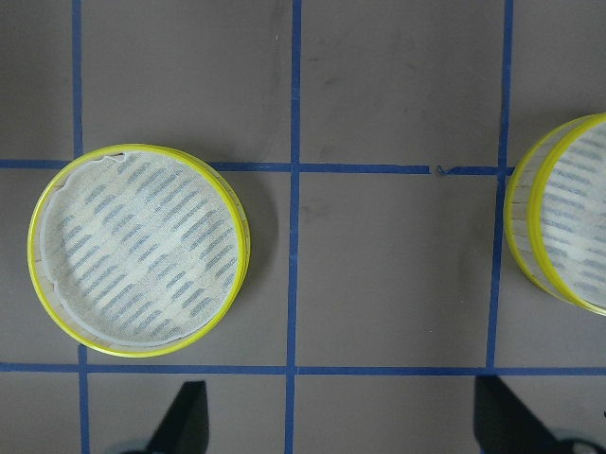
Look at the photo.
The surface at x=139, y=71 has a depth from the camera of 486 millimeters.
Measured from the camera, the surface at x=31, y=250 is 441 millimeters away.
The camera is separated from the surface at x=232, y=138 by 495 millimeters.
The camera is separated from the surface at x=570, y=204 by 483 millimeters.
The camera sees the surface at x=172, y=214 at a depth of 475 millimeters.
